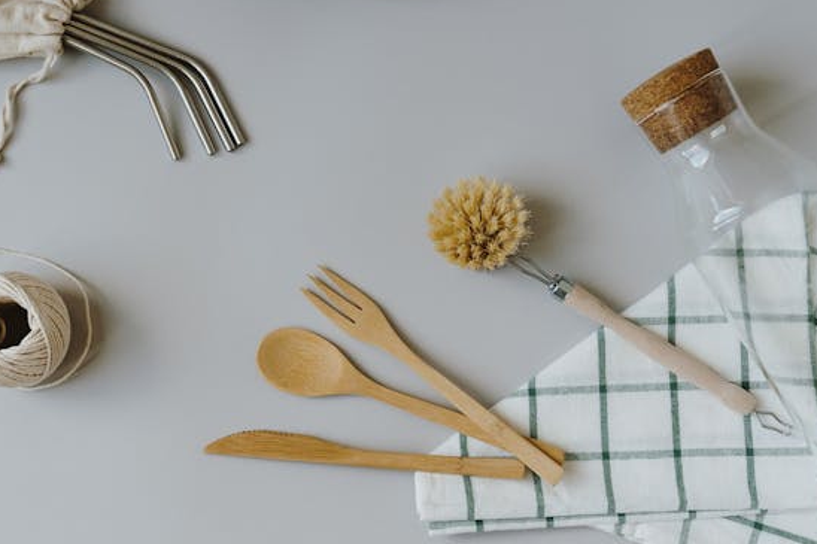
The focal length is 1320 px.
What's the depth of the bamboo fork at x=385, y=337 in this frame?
32.2 inches.
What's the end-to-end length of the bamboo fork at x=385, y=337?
7.8 inches.
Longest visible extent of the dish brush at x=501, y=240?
9.8 inches.
